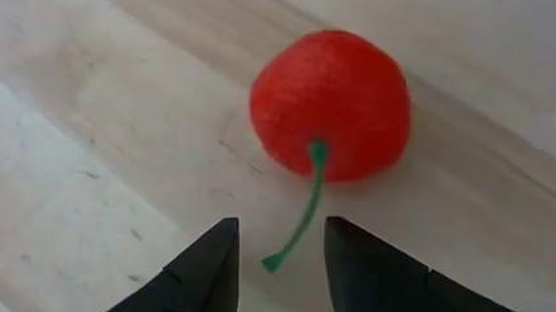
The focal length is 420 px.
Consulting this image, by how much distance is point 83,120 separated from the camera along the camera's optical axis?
126mm

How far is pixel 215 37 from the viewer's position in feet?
0.443

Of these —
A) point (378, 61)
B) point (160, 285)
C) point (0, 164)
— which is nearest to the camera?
point (160, 285)

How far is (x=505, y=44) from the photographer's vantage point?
5.24 inches

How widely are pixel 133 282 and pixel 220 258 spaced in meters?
0.044

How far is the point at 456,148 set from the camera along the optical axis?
0.122 metres

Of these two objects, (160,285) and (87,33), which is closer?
(160,285)

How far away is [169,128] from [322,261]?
5.9 centimetres

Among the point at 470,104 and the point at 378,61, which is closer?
the point at 378,61

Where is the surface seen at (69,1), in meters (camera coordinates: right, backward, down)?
(-0.072, -0.140, -0.053)

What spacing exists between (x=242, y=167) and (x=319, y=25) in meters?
0.053

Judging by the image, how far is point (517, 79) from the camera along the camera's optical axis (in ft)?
0.424

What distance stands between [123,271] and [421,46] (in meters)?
0.110

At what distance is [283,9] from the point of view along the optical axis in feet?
0.453

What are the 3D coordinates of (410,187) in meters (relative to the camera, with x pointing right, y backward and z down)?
(0.036, -0.119, 0.009)

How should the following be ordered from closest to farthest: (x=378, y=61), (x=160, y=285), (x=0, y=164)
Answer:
(x=160, y=285) < (x=378, y=61) < (x=0, y=164)

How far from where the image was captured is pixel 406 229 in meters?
0.115

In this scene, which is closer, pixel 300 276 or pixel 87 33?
pixel 300 276

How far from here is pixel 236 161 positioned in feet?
0.398

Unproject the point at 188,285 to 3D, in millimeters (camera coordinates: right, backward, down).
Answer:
(-15, -68, 21)

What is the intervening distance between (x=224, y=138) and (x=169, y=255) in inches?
1.44

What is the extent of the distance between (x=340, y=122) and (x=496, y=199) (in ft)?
0.173

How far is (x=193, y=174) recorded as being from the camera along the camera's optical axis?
12.0 centimetres
